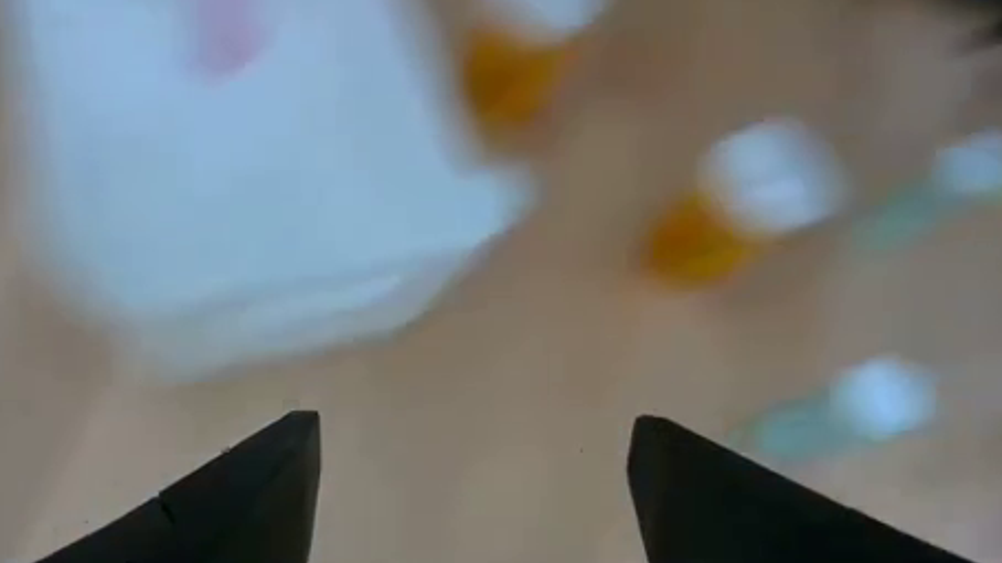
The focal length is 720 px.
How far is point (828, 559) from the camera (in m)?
0.063
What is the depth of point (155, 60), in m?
0.307
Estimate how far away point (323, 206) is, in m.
0.299
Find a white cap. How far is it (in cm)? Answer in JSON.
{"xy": [883, 389], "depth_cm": 25.5}
